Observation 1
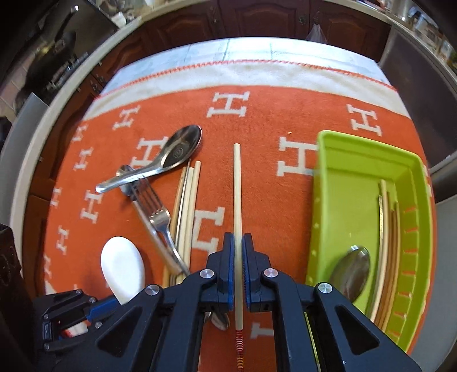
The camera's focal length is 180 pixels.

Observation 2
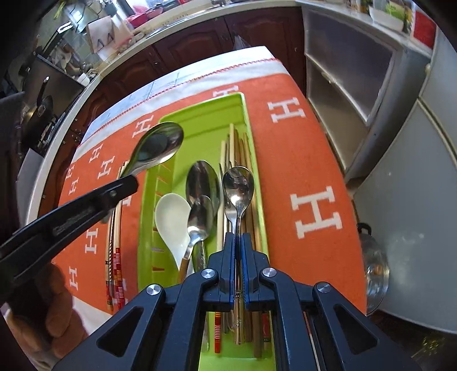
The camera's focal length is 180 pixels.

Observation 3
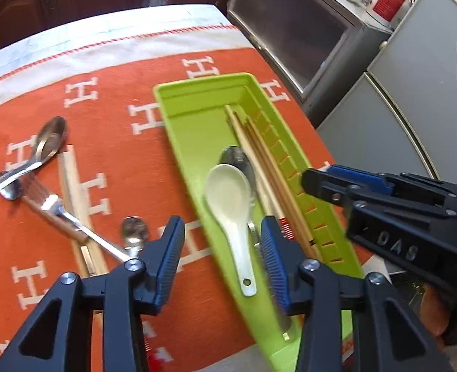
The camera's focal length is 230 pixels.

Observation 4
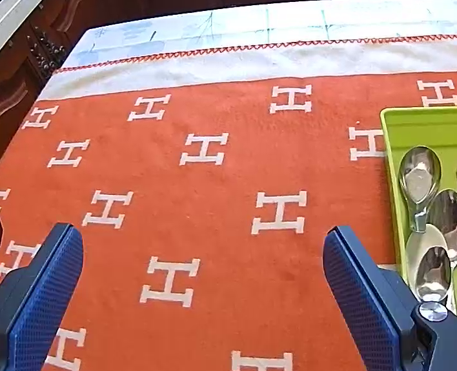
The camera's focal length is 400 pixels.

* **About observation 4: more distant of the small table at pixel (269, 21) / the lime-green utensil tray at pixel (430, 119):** the small table
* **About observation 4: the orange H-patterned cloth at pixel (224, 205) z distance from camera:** 0.370 m
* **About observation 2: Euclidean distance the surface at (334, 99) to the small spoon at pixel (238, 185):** 0.759 m
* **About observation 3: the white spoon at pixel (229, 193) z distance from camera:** 0.211 m
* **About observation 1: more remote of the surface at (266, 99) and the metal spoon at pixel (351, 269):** the surface at (266, 99)
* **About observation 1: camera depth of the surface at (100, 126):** 0.234 m
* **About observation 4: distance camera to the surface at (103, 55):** 0.580 m
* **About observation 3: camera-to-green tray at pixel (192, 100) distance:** 0.243 m
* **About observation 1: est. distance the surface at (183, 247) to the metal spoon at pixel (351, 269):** 0.139 m
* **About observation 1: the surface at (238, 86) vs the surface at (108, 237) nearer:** the surface at (108, 237)
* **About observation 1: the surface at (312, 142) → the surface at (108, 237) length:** 0.250 m
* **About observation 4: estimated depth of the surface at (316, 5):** 0.551 m
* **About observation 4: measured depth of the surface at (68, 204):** 0.407 m
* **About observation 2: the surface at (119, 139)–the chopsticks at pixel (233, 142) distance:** 0.273 m
